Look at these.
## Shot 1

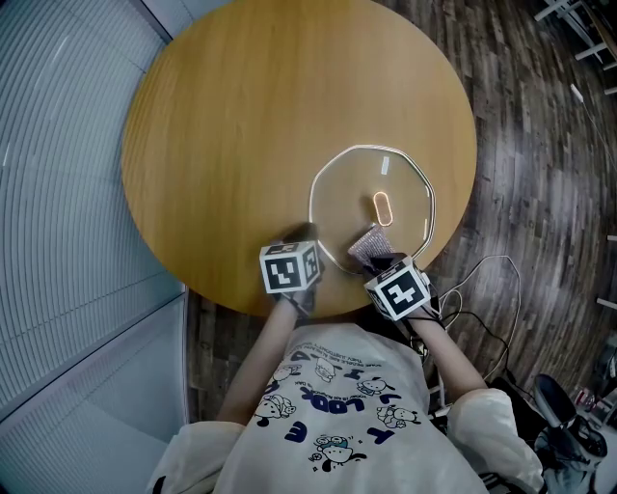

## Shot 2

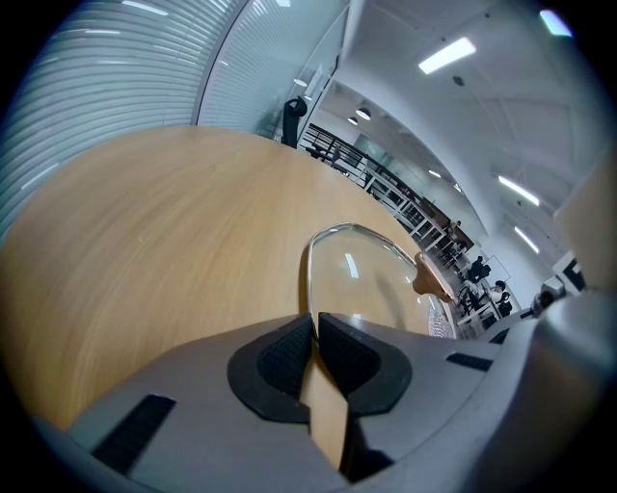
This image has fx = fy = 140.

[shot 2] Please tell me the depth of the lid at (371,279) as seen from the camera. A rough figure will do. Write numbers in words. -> nineteen centimetres
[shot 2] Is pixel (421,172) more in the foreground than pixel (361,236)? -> no
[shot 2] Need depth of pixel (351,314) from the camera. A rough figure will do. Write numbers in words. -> fourteen centimetres
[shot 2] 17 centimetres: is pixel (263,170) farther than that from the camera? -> yes
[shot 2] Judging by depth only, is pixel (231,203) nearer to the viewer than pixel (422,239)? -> yes
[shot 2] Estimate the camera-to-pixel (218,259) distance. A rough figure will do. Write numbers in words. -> twelve centimetres
